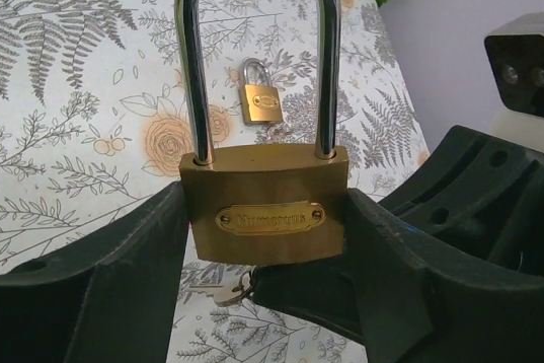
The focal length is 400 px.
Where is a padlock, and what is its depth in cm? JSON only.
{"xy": [265, 203], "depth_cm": 13.4}
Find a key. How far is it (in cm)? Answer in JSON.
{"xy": [228, 294], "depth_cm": 17.8}
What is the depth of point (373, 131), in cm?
45.1
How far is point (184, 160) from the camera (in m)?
0.136
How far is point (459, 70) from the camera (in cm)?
51.5
